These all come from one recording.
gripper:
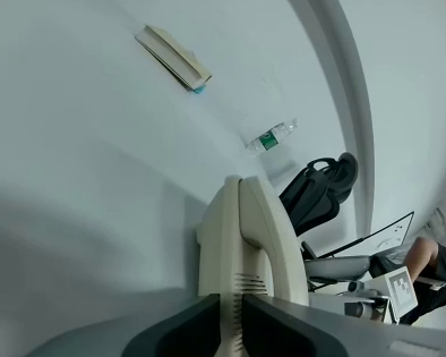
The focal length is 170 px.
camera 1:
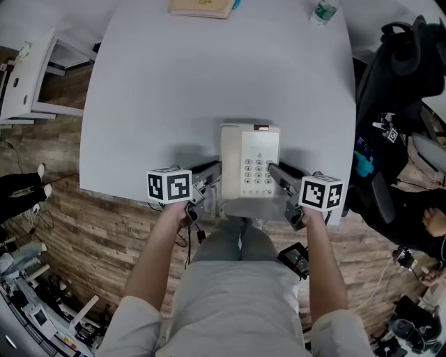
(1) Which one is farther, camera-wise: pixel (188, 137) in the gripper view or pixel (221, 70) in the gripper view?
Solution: pixel (221, 70) in the gripper view
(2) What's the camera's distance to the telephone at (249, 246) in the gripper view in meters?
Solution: 0.115
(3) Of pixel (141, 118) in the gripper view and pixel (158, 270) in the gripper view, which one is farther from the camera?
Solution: pixel (141, 118) in the gripper view
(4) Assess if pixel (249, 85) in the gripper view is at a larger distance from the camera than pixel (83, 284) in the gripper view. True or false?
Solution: True.
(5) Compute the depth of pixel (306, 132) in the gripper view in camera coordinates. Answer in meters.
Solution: 1.122
